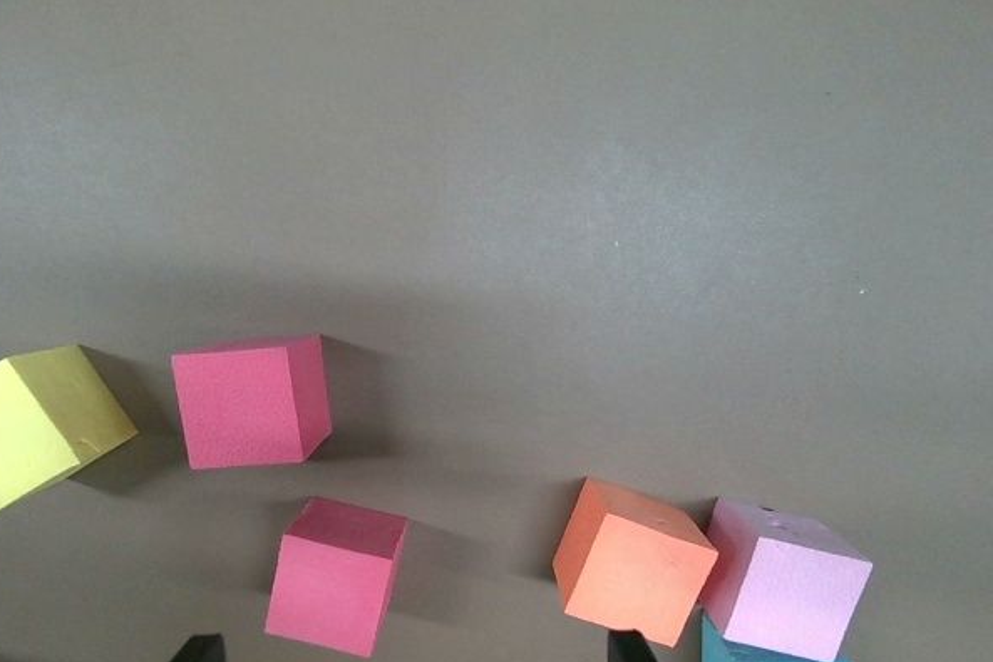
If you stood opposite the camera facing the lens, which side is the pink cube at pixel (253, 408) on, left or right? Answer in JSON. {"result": "right"}
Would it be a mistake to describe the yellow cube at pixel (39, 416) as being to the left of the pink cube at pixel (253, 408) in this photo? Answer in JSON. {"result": "no"}
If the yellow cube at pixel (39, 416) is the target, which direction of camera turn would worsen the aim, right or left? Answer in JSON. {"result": "right"}
